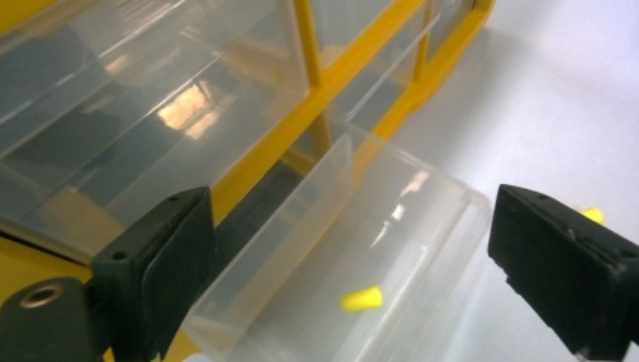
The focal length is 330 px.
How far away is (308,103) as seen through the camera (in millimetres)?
158

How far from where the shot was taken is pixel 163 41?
3.47 inches

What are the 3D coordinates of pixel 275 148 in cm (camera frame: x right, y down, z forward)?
(-2.1, -1.5, 15.1)

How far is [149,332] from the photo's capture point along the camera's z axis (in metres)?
0.063

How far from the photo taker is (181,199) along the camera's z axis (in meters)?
0.085

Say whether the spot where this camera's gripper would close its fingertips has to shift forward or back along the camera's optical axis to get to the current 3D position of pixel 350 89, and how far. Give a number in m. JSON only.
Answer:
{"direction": "forward", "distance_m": 0.064}

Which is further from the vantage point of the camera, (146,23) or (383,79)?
(383,79)

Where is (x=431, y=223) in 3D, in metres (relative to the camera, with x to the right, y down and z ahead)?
(0.083, 0.032, 0.242)

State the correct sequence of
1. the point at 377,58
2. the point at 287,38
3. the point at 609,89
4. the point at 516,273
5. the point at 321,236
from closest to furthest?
the point at 516,273 < the point at 287,38 < the point at 377,58 < the point at 321,236 < the point at 609,89

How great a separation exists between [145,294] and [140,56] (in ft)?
0.199

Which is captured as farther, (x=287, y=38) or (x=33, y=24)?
(x=287, y=38)

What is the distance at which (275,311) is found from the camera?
8.78 inches

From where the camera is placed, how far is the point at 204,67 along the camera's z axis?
10.5 centimetres

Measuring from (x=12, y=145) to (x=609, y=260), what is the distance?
0.409 ft

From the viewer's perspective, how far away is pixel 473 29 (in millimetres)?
308

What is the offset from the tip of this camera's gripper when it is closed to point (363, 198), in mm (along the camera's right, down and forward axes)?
(25, 6, 145)

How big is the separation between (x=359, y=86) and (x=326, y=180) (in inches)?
2.17

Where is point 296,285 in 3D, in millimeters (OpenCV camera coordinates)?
(-17, 74, 230)

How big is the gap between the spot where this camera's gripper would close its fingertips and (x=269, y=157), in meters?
0.052

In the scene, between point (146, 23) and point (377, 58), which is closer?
point (146, 23)

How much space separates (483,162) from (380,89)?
0.343 feet

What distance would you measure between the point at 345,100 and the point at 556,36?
0.285 m

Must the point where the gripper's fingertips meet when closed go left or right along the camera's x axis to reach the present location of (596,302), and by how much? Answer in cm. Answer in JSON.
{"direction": "right", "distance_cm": 4.3}

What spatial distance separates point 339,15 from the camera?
0.155 meters

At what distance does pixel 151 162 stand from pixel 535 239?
0.373 feet

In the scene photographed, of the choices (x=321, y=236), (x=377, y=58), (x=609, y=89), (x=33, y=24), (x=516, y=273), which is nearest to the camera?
(x=33, y=24)

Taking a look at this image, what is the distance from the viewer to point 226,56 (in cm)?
11.1
